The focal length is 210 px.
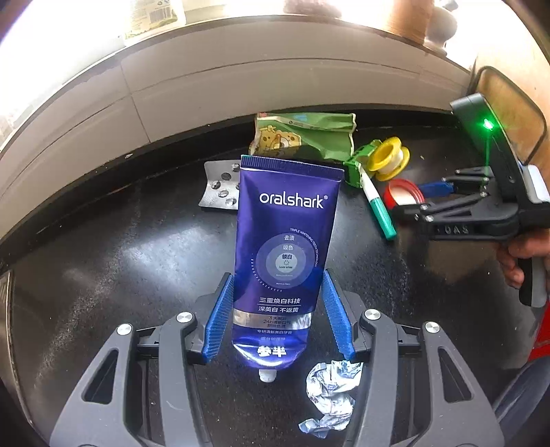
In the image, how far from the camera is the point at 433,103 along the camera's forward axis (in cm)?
30.8

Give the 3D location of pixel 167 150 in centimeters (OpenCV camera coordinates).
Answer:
(-14.5, -10.0, 24.6)

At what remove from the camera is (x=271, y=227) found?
4.13 inches

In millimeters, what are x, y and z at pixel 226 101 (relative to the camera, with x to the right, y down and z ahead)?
(-63, -158, 234)

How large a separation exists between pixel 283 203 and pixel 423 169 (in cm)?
29.9

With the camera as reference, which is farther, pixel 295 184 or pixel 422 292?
pixel 422 292

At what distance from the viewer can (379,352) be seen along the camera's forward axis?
56 millimetres

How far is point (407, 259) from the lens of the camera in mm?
198

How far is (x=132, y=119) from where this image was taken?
200 mm

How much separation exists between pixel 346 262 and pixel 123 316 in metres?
0.239

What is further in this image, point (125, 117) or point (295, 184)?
point (125, 117)

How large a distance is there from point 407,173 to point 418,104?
19.9cm

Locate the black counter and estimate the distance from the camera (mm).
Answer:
(113, 261), 193 mm

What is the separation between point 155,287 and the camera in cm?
18.3

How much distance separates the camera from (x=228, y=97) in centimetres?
22.9

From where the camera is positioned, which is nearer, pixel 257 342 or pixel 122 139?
pixel 257 342

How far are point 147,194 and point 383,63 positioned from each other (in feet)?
1.319

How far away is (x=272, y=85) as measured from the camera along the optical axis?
0.233 m
